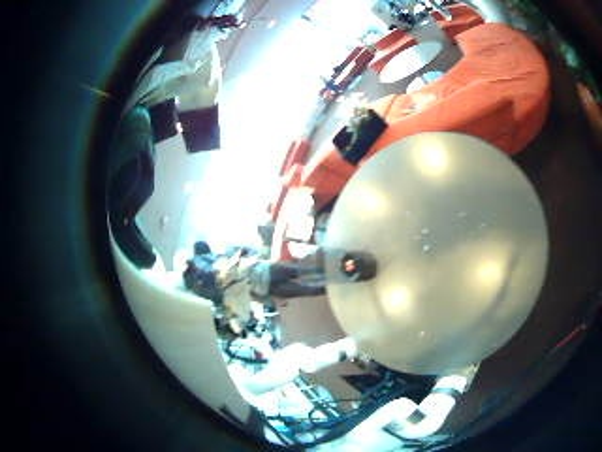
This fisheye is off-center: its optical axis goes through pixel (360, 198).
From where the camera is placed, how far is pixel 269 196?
454.2 cm

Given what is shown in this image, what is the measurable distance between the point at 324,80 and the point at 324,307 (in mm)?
6642

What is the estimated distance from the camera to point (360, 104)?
96.6cm

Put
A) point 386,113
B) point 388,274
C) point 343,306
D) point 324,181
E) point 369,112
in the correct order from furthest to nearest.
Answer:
point 324,181, point 386,113, point 369,112, point 343,306, point 388,274

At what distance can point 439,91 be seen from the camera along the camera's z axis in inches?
34.18

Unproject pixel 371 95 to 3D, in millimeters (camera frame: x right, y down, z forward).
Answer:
(240, -2411, 2811)

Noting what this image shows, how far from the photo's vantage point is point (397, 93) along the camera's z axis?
2.146 meters

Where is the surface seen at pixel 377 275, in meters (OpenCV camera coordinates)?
(0.058, 0.280, 0.475)

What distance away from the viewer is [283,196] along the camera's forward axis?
376.5 centimetres

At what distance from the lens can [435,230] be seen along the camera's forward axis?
0.379 metres

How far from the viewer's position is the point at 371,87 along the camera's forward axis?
2.975m

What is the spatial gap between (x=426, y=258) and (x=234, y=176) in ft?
18.179

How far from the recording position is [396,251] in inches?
17.83

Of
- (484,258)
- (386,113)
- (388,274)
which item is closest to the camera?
(484,258)

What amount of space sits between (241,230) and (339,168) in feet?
15.235

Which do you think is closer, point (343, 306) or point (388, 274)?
point (388, 274)

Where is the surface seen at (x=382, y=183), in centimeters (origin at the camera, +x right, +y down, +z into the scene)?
(9.1, -6.5, 58.7)

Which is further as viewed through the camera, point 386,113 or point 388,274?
point 386,113

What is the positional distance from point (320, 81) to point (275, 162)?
3.565 m

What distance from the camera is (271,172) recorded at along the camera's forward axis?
448.7 cm

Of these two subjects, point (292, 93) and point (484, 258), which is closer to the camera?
point (484, 258)

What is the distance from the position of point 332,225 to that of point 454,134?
0.712 metres

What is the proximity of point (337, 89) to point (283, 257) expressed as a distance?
5.595m
